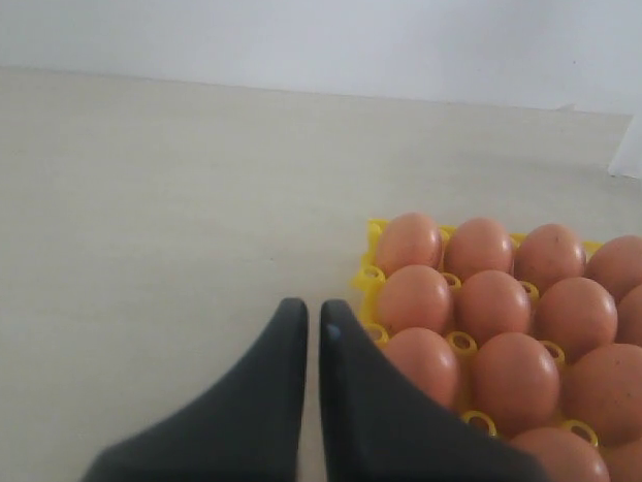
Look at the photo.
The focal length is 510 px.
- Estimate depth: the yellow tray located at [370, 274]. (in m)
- 0.328 meters
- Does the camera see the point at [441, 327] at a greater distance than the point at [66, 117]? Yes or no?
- no
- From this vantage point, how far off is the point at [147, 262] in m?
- 0.382 meters
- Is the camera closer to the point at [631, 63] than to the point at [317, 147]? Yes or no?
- no
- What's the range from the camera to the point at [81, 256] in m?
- 0.382 meters
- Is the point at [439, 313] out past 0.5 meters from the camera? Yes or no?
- no
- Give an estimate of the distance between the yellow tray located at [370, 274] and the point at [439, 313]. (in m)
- 0.062 meters
